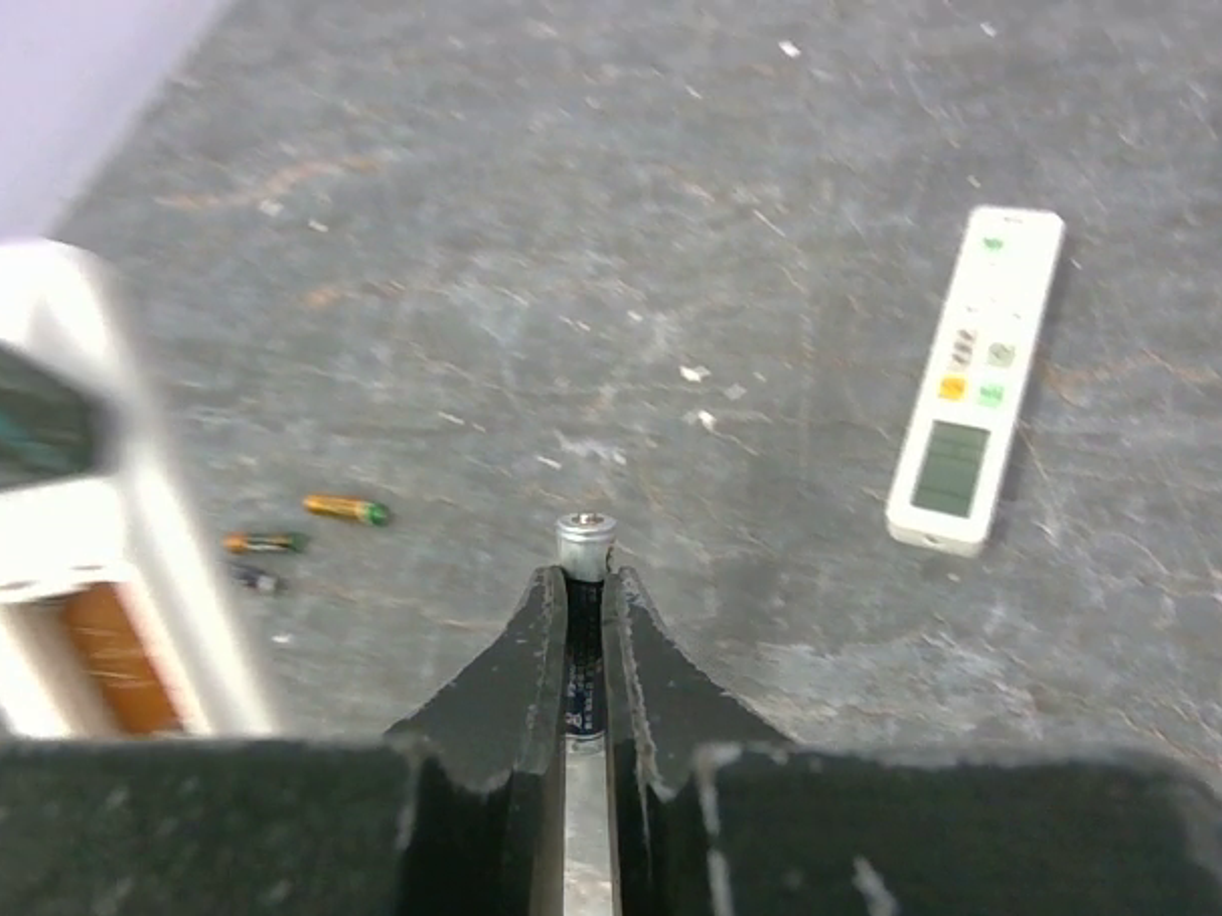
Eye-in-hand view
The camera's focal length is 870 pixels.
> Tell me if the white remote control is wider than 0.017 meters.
yep
